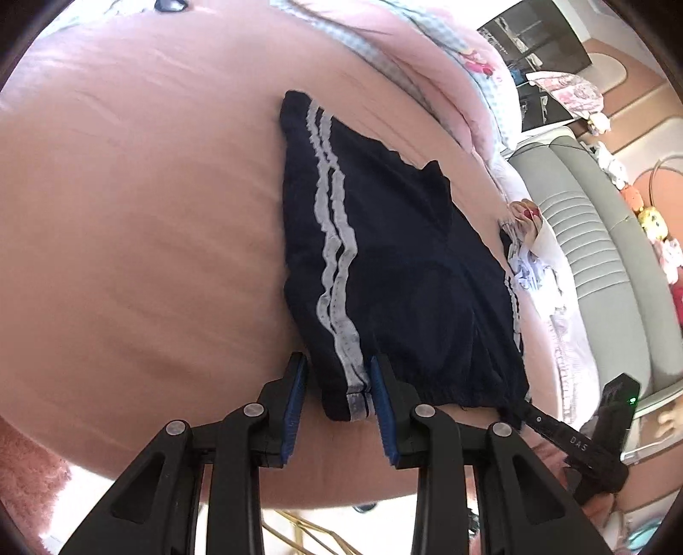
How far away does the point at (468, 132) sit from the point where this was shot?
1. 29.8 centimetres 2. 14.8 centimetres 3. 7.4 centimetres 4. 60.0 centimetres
4
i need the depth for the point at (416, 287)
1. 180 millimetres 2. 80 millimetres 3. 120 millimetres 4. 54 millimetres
1
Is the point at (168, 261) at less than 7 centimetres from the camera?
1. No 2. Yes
1
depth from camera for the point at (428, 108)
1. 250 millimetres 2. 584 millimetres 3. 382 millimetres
2
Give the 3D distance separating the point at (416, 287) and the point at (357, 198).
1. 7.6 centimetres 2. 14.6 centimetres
1
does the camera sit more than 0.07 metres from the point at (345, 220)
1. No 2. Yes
2
